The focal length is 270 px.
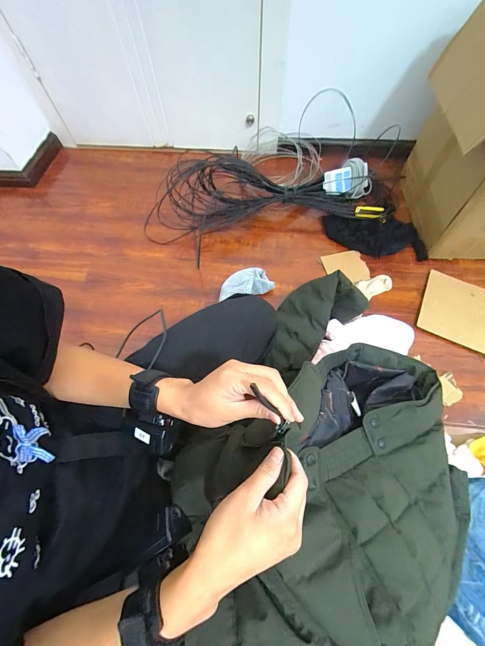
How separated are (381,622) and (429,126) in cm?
122.2

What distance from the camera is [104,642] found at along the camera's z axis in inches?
8.22

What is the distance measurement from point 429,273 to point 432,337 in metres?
0.212

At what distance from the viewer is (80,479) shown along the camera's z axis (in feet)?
0.982

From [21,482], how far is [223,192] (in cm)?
90.6

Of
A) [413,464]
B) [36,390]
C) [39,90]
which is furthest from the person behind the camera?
[39,90]

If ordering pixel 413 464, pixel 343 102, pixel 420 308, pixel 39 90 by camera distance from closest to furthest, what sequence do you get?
pixel 413 464, pixel 420 308, pixel 343 102, pixel 39 90

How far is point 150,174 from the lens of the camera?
113.7 cm

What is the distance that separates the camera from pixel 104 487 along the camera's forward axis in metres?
0.319

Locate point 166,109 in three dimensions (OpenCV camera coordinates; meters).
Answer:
(-0.291, -0.821, 1.019)

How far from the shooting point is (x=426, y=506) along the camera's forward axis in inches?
14.78

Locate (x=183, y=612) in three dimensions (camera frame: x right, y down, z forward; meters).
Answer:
(-0.044, 0.216, 0.199)

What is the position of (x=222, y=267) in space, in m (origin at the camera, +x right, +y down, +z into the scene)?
(-0.066, -0.183, 0.879)

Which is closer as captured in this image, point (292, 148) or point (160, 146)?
point (292, 148)

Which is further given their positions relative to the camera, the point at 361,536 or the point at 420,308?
the point at 420,308

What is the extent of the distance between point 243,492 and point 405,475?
0.313 m

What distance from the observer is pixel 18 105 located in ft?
3.508

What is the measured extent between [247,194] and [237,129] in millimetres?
262

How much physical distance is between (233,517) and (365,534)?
0.678ft

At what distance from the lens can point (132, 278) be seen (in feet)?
2.822

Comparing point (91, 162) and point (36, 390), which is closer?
point (36, 390)

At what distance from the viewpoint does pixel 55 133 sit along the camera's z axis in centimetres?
115.3

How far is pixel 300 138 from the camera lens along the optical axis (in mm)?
1058
